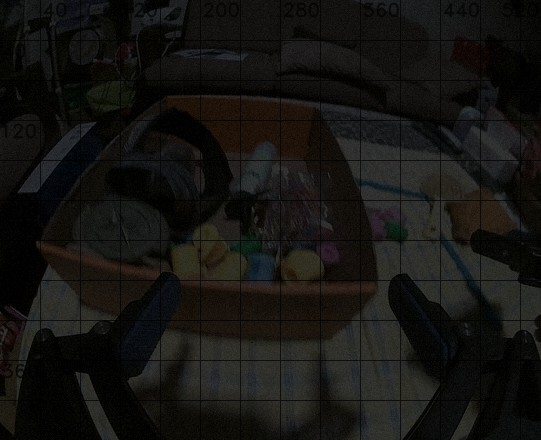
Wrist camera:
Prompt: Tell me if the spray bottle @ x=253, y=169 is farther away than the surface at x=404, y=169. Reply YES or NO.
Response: NO

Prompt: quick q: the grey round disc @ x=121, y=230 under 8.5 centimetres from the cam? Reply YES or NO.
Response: NO

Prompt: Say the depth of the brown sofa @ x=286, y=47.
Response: 94.2 centimetres

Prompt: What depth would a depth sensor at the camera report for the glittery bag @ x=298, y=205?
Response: 24.8 centimetres

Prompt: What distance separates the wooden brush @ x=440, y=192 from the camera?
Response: 35.3 centimetres

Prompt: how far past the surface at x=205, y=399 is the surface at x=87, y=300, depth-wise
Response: 2.3 centimetres

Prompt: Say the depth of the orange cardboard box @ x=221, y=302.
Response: 14.3 centimetres

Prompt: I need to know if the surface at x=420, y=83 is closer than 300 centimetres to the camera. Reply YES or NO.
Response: YES

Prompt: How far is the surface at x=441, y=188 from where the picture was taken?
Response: 36.1 centimetres

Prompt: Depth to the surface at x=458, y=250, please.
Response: 29.1 centimetres

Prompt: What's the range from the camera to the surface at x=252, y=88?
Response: 97.9 centimetres

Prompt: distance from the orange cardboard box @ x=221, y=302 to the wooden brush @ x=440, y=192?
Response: 39.2 centimetres

